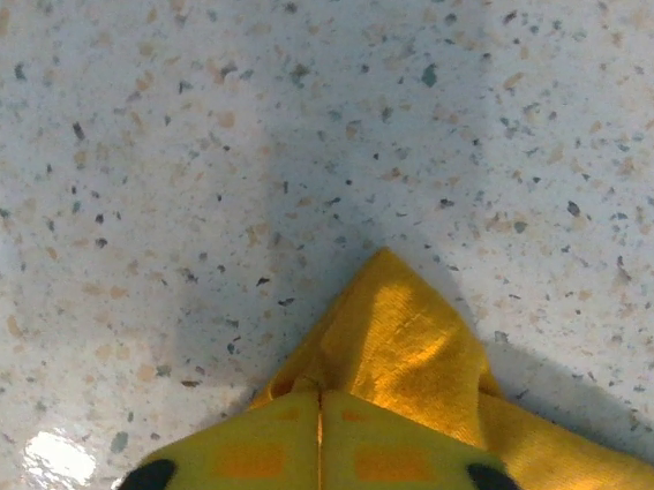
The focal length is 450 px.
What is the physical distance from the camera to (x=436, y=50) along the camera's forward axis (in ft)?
0.311

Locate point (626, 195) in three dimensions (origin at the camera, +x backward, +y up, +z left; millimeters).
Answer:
(-104, 11, -69)

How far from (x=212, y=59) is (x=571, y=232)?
0.286 ft

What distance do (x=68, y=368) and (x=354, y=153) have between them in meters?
0.077

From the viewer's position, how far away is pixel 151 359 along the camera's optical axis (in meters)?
0.097

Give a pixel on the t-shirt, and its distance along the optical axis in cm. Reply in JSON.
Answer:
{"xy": [406, 344], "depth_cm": 9.7}

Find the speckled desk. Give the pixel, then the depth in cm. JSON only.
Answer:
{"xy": [175, 148], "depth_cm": 9.2}

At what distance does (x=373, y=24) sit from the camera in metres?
0.093

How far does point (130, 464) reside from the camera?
99mm

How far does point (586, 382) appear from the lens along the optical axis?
0.109 metres

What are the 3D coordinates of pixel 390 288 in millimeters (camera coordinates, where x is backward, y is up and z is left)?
(-95, -9, -13)

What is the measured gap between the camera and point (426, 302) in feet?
0.318

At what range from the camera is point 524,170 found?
0.329ft

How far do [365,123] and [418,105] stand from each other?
0.012 metres

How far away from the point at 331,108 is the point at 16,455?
0.338ft

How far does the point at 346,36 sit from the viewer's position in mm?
93
